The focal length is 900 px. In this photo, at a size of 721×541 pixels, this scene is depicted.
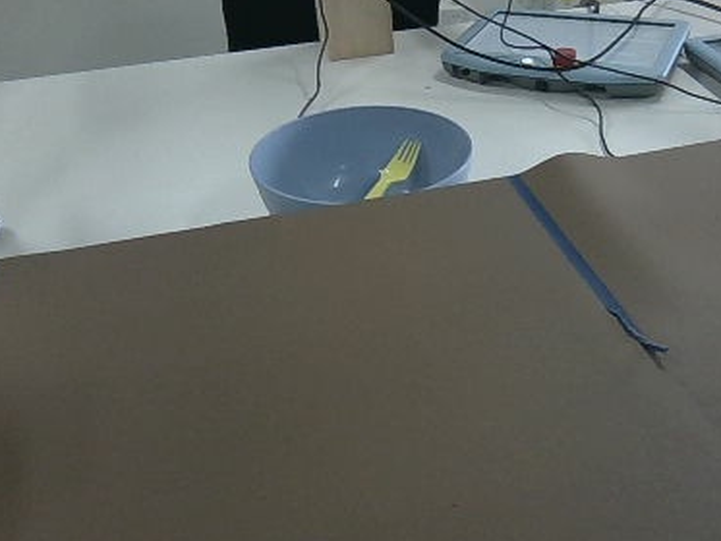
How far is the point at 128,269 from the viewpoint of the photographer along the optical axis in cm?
64.3

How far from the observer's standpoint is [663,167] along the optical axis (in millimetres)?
704

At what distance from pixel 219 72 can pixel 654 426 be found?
90.9 centimetres

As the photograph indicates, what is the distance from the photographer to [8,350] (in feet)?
1.899

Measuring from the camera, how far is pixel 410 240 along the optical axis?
643 millimetres

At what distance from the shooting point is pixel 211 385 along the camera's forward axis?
53.2cm

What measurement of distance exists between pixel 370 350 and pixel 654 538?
0.203m

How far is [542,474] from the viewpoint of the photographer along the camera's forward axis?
449mm

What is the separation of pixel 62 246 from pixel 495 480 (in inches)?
22.42

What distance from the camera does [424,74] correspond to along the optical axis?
1.172 metres

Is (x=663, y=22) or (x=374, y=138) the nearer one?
(x=374, y=138)

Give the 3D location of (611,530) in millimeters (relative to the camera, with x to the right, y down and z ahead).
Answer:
(118, 122, 416)

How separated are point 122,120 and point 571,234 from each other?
2.213 feet

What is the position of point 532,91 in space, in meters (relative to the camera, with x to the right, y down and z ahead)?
(0.214, -0.223, 1.101)

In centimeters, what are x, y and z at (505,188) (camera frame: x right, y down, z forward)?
(11.3, -6.4, 69.6)

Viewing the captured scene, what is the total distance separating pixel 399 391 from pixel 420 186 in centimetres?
34.7

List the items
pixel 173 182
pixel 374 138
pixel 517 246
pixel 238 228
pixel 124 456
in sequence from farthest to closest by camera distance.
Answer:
pixel 173 182
pixel 374 138
pixel 238 228
pixel 517 246
pixel 124 456

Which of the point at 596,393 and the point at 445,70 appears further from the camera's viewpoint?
the point at 445,70

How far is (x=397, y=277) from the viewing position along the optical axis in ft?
1.993

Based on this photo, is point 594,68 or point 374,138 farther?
point 594,68

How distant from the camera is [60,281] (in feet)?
2.096

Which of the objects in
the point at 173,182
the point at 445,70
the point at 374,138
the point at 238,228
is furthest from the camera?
the point at 445,70

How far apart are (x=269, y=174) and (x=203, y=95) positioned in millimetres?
422
